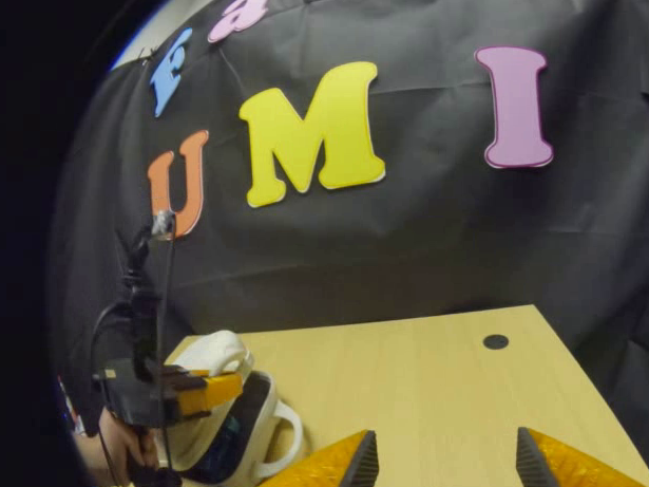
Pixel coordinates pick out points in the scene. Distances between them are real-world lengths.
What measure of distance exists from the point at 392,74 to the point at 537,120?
1.165 feet

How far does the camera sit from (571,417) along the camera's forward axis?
1.259 feet

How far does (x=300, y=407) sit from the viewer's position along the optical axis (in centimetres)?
60.9

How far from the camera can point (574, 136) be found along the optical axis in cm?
64.9

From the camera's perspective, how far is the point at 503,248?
0.752 metres

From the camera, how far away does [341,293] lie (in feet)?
2.869

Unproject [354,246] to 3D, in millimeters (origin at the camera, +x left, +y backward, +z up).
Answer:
(-71, -838, -8)

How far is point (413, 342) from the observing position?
738 millimetres

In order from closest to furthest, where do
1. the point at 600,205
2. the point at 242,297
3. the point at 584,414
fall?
the point at 584,414 < the point at 600,205 < the point at 242,297

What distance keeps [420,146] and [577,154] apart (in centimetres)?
38.1

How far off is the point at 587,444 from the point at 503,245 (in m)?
0.549

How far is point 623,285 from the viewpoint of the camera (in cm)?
68.8

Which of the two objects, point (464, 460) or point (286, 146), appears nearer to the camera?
point (464, 460)

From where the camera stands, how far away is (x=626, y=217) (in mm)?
649

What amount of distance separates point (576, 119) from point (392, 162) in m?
0.465

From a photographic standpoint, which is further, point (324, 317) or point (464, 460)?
point (324, 317)

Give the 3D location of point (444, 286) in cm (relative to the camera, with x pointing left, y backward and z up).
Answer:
(-29.4, -80.8, -11.6)

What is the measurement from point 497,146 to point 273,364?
2.544 ft

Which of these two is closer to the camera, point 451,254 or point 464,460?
point 464,460

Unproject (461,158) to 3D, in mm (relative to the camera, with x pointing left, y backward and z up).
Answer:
(-289, -726, 228)

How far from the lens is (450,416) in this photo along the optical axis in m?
0.484

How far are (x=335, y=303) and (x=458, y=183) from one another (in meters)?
0.452

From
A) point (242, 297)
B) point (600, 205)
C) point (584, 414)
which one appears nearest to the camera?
point (584, 414)
